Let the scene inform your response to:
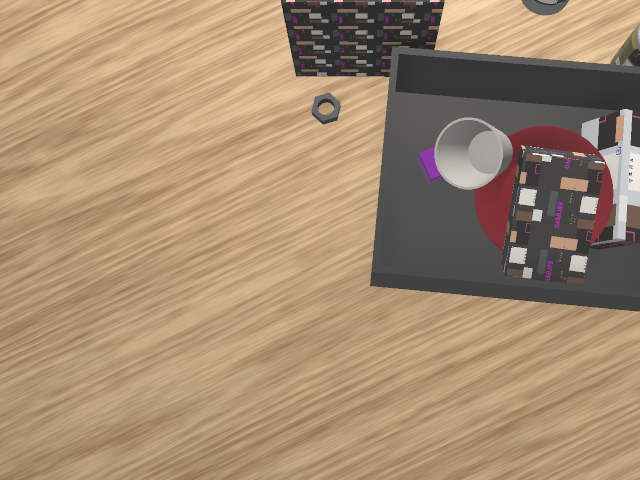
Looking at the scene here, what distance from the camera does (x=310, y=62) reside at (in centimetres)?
143.0

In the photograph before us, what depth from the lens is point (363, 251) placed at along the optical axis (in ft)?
4.760

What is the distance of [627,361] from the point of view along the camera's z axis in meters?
1.412

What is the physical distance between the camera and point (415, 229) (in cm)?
145.0

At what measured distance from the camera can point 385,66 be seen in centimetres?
144.2

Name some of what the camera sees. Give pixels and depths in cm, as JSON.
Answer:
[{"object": "cup", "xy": [471, 153], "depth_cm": 134.9}]

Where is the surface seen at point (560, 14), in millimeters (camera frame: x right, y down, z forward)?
(358, -336, 1493)

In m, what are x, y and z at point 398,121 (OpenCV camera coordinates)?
(0.115, -0.174, 1.475)

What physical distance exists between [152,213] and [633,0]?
78.0cm

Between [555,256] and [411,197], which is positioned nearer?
[555,256]

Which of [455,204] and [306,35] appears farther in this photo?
[455,204]

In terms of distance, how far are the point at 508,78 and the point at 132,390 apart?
0.686 meters

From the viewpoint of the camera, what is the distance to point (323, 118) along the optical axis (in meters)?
1.462

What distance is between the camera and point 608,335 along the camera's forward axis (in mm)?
1419

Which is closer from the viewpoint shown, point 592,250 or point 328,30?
point 328,30

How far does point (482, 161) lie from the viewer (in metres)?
1.344

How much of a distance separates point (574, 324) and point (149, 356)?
608 mm
